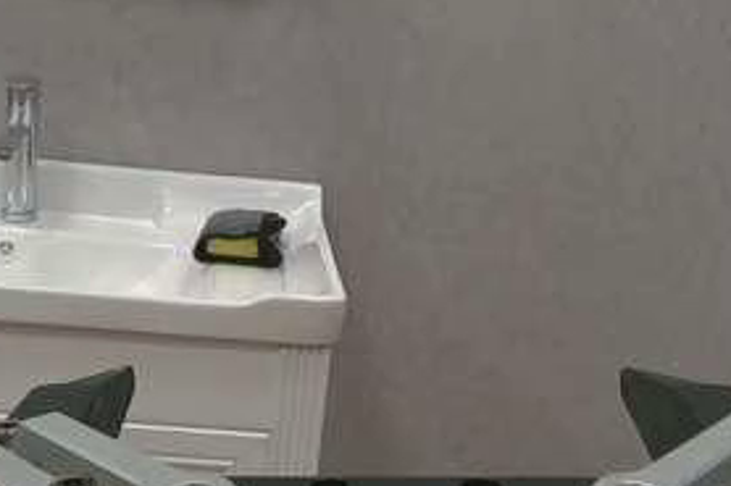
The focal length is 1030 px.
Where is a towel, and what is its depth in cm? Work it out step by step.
Pixel: (240, 235)
Endpoints: (199, 234), (280, 241)
Apparent size = √((280 − 199)² + (241 − 234)²) = 81 px
True size ≈ 9.7 cm
Depth = focal length × true size ÷ apparent size = 1030 × 9.7 ÷ 81 = 123.3 cm
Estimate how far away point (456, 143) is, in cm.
145.0
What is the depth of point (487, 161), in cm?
145.7
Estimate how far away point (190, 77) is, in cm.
141.0
